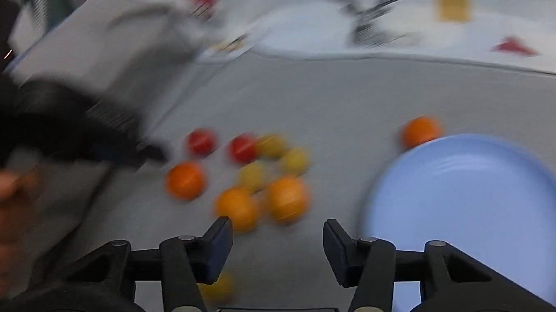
width across the small yellow fruit located at (273,145) (mm):
32
shallower of the blue plate and the small yellow fruit located at (273,145):
blue plate
the yellow-green fruit located at (296,161) camera depth (mm):
285
est. distance the blue plate located at (477,193) to the small yellow fruit located at (273,145) (mm):
200
